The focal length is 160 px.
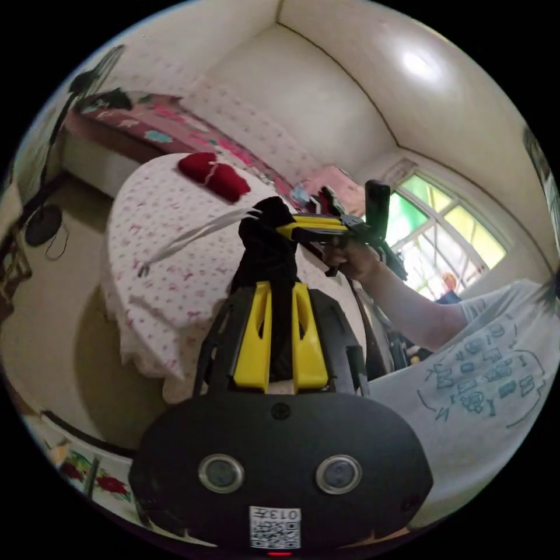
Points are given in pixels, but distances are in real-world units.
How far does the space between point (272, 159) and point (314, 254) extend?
223.7 cm

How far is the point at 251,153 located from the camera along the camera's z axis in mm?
2039

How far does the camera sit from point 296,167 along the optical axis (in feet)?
7.69

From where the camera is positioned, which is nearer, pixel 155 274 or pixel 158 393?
pixel 158 393

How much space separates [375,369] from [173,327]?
3.792 feet

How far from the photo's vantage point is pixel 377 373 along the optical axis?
895mm

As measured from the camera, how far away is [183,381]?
20.6 cm

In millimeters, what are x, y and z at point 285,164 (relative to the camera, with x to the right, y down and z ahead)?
(30, -1990, 2303)

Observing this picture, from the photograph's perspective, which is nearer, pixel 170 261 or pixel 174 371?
pixel 174 371

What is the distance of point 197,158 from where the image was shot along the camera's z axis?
0.45m

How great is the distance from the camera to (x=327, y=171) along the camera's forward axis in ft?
7.29

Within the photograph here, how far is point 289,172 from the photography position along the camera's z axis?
2.42 meters

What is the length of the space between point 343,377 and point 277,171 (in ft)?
9.87

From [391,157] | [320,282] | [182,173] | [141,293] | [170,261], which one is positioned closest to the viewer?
[141,293]

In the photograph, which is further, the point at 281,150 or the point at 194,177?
the point at 281,150

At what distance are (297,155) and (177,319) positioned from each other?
9.662ft

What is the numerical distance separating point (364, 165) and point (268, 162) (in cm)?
170.8

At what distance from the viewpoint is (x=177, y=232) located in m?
0.34

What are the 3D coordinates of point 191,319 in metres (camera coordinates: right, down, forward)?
(-0.170, 0.063, 0.270)

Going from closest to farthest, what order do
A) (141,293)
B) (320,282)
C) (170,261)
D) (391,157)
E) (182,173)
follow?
(141,293)
(170,261)
(182,173)
(320,282)
(391,157)

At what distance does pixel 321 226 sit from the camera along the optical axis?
0.23m

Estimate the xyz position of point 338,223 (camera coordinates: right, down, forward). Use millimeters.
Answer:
(87, -99, 245)

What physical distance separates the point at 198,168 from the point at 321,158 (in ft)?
8.68
